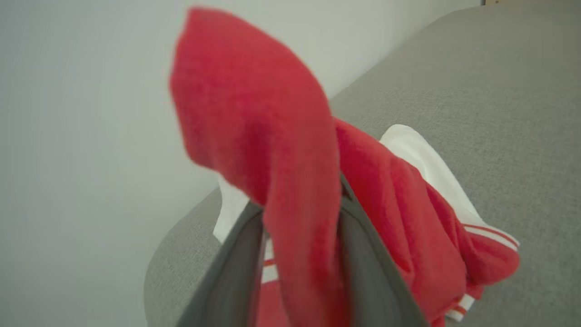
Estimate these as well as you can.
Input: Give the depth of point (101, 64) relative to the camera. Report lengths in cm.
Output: 23.8 centimeters
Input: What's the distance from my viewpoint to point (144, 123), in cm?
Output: 29.2 centimeters
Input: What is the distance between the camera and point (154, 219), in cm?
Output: 36.4 centimeters
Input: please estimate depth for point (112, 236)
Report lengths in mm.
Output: 333 millimeters
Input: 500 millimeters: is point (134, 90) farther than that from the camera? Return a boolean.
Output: false
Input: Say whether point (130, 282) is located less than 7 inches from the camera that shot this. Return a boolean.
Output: false
